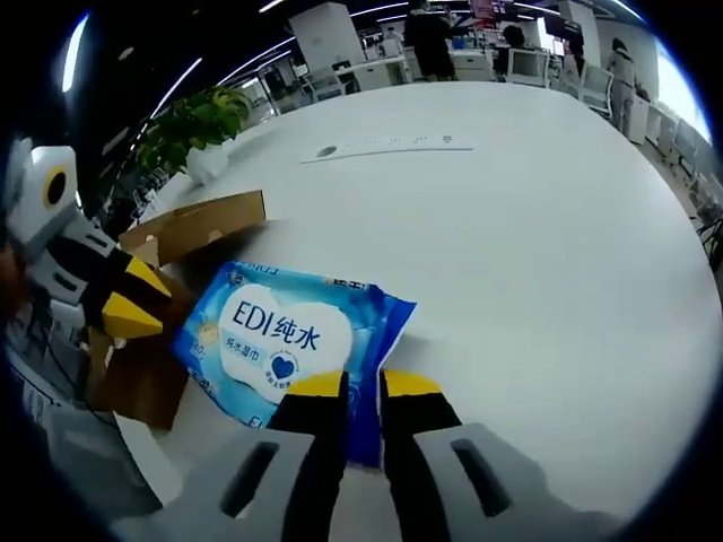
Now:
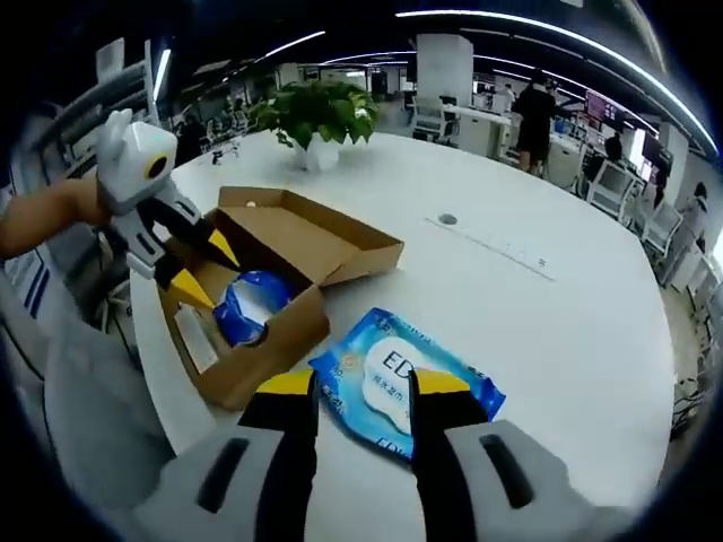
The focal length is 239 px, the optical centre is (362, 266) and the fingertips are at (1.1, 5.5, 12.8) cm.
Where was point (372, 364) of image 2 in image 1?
[224, 326]
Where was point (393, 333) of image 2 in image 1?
[245, 282]
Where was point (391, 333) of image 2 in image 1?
[243, 283]
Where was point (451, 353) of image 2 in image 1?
[308, 275]
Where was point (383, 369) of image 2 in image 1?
[234, 328]
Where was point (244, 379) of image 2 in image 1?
[141, 390]
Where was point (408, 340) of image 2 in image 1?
[260, 283]
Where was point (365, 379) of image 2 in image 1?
[221, 347]
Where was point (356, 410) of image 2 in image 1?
[225, 388]
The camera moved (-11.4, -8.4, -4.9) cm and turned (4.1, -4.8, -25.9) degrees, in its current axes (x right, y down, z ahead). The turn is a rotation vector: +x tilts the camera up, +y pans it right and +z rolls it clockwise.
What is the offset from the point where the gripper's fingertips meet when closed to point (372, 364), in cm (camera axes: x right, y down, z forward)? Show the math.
In image 1: (224, 326)
Lens distortion: too large to triangulate
Depth ≈ 21.4 cm
Right of the camera ≈ 1.0 cm
Down from the camera ≈ 9.3 cm
From the fingertips = (right, down, depth) − fingertips = (1.0, 9.3, 21.4) − (1.1, 5.5, 12.8) = (-0.1, 3.8, 8.6) cm
Between the fingers? no
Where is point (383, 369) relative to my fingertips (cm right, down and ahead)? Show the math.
In image 1: (234, 328)
Lens distortion: too large to triangulate
Depth ≈ 20.9 cm
Right of the camera ≈ 2.0 cm
Down from the camera ≈ 9.7 cm
From the fingertips = (right, down, depth) − fingertips = (2.0, 9.7, 20.9) − (1.1, 5.5, 12.8) = (0.9, 4.2, 8.1) cm
Between the fingers? no
